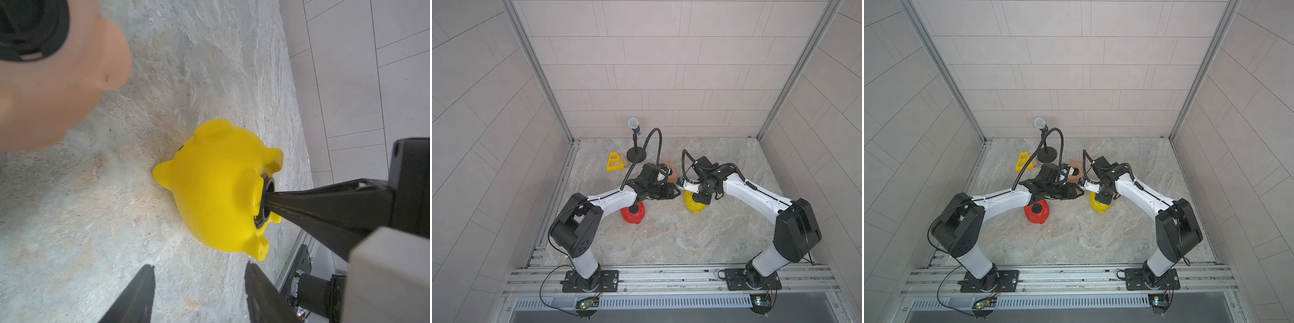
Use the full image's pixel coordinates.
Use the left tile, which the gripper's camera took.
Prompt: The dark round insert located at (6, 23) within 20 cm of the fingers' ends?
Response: yep

